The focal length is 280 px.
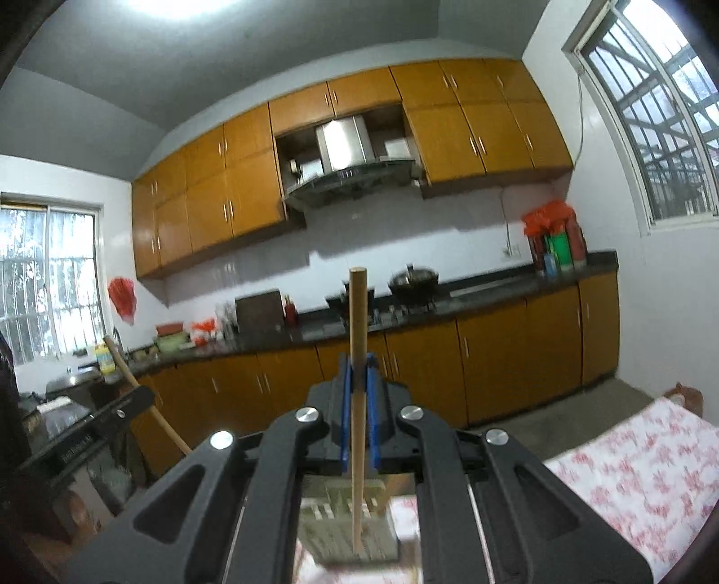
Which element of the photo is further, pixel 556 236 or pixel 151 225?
pixel 151 225

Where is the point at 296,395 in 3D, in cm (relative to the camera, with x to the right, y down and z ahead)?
(-35.8, 59.7, 151.6)

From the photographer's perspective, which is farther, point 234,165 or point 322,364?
point 234,165

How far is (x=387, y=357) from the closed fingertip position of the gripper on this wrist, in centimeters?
133.3

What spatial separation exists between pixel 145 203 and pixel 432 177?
2.391 meters

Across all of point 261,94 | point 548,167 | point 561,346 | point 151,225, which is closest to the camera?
point 561,346

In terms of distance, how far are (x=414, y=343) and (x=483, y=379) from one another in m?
0.455

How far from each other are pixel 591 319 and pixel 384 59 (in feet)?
7.405

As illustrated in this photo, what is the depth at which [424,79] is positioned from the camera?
4.725 ft

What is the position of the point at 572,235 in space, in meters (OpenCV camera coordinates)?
(1.501, -0.406, 1.470)

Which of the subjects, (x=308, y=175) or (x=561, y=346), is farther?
(x=308, y=175)

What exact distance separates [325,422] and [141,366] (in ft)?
6.957

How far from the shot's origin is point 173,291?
2293 millimetres

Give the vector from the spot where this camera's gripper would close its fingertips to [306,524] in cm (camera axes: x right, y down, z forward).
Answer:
(-6.3, 24.4, 11.3)

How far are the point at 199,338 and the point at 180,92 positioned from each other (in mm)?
2050

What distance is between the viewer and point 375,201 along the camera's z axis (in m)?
1.942

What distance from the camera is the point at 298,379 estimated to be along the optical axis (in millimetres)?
1504

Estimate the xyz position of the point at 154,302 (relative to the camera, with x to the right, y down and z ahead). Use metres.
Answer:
(-1.948, 0.086, 2.127)

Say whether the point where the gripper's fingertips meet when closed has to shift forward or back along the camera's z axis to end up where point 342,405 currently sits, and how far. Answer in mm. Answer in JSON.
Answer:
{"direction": "back", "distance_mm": 43}

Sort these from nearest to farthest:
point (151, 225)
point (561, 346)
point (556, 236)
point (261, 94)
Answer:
1. point (561, 346)
2. point (556, 236)
3. point (261, 94)
4. point (151, 225)

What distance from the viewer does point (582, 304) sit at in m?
1.214

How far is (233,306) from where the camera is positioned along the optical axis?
208.5 cm

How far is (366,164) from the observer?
1465 millimetres

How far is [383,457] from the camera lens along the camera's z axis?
65 mm

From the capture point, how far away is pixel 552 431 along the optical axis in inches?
42.66

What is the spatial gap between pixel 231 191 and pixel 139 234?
1122 millimetres

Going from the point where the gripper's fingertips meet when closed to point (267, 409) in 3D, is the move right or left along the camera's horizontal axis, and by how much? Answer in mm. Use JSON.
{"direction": "left", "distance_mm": 563}
